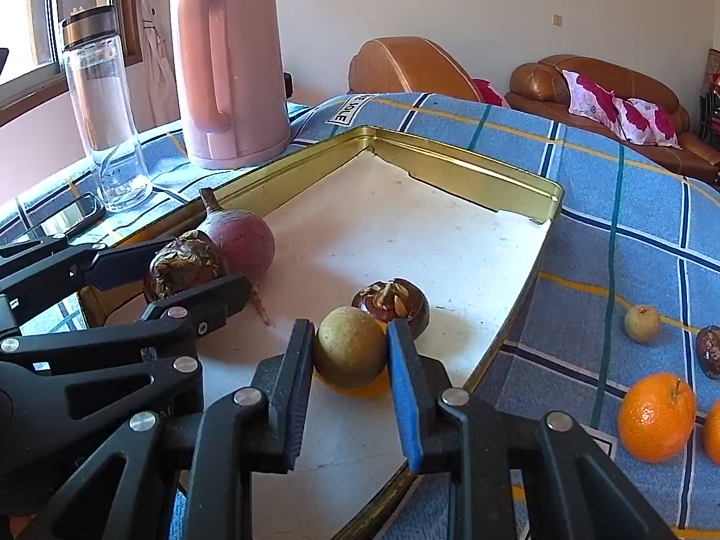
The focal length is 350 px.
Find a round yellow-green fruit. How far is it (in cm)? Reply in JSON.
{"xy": [350, 350], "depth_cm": 10.7}
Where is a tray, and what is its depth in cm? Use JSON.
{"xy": [344, 190], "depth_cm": 30.2}
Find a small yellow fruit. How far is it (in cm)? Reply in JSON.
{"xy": [641, 321], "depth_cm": 15.7}
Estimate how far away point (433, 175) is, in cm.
30.5
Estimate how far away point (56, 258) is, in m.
0.112
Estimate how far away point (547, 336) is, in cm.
17.9
